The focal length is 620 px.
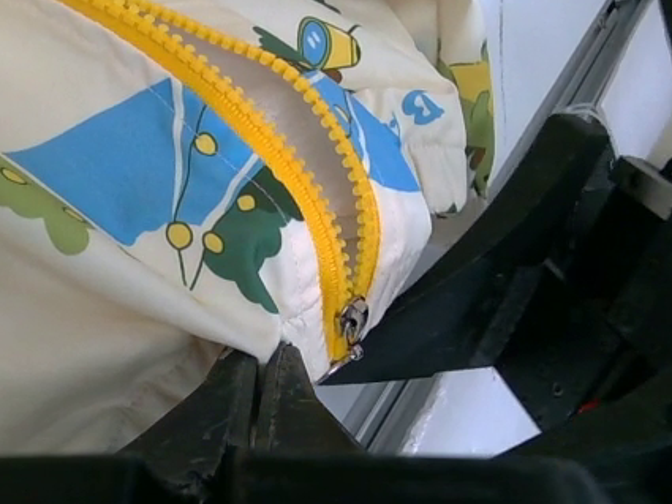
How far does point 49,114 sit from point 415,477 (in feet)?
0.458

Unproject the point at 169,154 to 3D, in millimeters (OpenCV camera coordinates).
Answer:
(-38, -22, 141)

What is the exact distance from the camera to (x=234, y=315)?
13.0cm

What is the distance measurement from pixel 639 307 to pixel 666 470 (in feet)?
0.159

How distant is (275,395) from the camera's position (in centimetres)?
10.4

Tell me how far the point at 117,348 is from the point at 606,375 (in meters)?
0.154

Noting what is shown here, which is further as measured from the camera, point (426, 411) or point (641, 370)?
point (426, 411)

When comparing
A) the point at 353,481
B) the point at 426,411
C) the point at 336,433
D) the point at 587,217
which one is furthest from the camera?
the point at 426,411

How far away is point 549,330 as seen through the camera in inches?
8.97

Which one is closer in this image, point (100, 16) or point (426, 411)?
point (100, 16)

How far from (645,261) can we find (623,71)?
43.3 cm

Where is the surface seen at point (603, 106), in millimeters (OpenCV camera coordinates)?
(219, -119, 532)

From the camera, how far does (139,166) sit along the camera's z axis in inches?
5.48

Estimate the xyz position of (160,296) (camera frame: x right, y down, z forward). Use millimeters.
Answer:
(-37, 9, 130)

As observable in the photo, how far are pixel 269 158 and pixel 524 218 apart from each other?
0.103m

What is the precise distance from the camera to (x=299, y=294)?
0.140m

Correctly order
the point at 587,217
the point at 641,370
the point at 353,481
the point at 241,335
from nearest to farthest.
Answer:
the point at 353,481 < the point at 241,335 < the point at 641,370 < the point at 587,217

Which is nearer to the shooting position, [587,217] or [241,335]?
[241,335]

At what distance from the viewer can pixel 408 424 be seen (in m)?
0.348

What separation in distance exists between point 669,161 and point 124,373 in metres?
0.178

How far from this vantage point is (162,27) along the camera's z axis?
5.91 inches

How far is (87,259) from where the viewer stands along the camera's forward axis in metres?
0.130

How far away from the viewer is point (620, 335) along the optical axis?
0.203m
